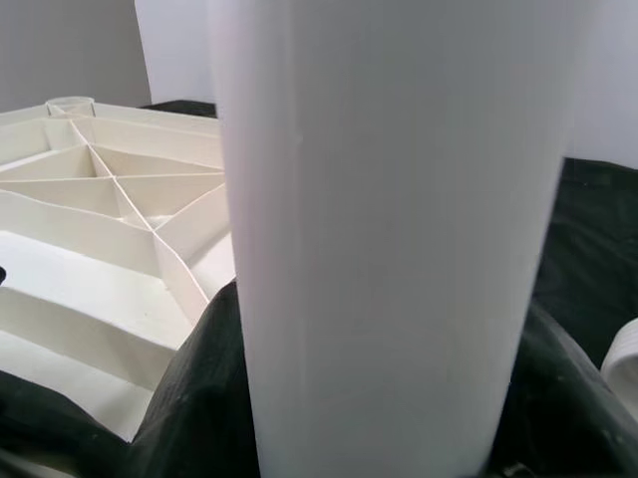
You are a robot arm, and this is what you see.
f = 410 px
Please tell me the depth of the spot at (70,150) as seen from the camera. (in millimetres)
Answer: It's about 364 mm away.
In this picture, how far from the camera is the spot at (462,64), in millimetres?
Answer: Estimated at 43 mm.
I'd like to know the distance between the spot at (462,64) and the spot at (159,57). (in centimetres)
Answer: roughly 87.7 cm
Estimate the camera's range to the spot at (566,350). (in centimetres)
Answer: Around 6.1 cm.
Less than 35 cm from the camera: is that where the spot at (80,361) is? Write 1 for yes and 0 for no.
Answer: 1
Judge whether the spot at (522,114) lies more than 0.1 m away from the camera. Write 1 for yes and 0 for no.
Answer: 0
